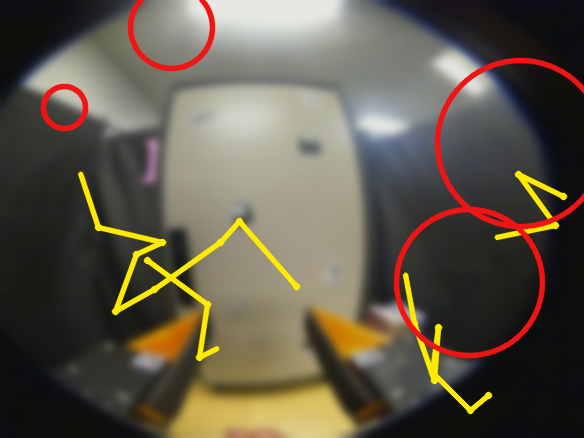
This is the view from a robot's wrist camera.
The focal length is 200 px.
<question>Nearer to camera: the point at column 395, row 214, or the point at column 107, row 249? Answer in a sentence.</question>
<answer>Of the point at column 395, row 214 and the point at column 107, row 249, the lower depth value goes to the point at column 107, row 249.</answer>
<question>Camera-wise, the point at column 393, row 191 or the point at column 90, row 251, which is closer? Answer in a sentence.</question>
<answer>In the depth comparison of the point at column 393, row 191 and the point at column 90, row 251, the closer one is the point at column 90, row 251.</answer>
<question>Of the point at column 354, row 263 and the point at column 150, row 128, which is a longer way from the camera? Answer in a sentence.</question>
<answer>Of the pair the point at column 354, row 263 and the point at column 150, row 128, the one farther out is the point at column 150, row 128.</answer>
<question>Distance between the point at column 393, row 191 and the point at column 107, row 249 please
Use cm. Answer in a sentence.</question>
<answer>The point at column 393, row 191 and the point at column 107, row 249 are 152.8 cm apart.</answer>
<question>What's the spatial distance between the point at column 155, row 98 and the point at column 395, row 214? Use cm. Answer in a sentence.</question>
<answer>The estimated distance from the point at column 395, row 214 to the point at column 155, row 98 is 302.8 cm.</answer>
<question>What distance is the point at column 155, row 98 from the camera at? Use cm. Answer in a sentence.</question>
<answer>The scene depth at the point at column 155, row 98 is 170.1 cm.</answer>
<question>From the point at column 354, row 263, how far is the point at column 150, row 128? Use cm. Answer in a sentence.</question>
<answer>The vector from the point at column 354, row 263 to the point at column 150, row 128 has a length of 134.2 cm.</answer>
